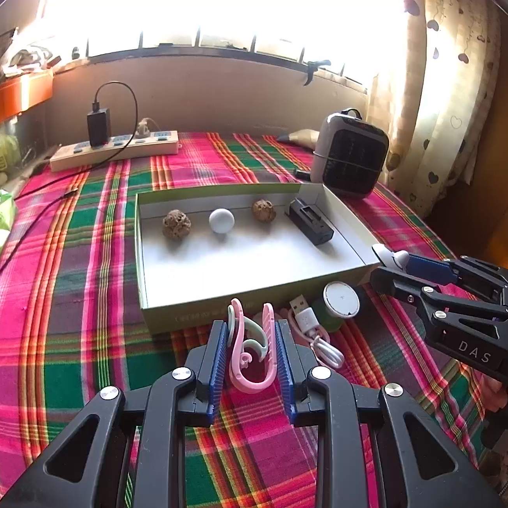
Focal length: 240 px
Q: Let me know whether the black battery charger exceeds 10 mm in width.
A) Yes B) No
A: A) Yes
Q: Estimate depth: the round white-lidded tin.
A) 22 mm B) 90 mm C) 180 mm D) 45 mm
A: C) 180 mm
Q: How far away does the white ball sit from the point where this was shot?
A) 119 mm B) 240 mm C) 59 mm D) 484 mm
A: B) 240 mm
